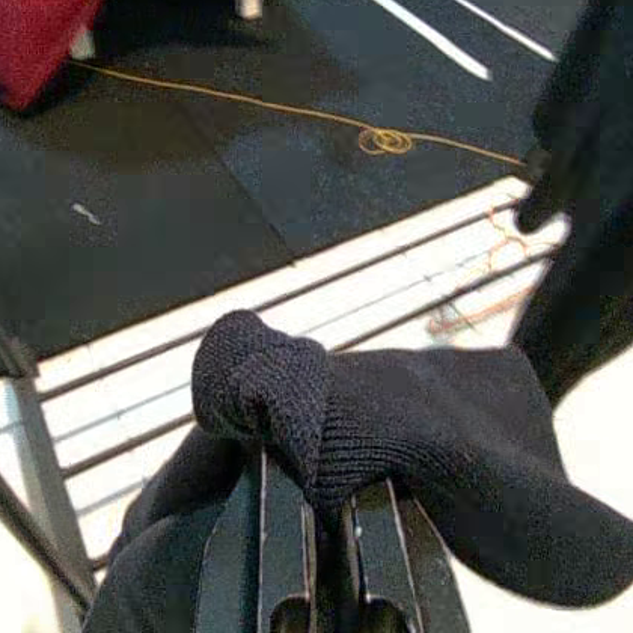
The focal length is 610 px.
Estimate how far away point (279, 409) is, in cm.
8.4
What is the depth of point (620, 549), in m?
0.10
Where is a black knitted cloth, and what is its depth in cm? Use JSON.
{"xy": [451, 422], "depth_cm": 9.2}
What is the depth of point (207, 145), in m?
1.24
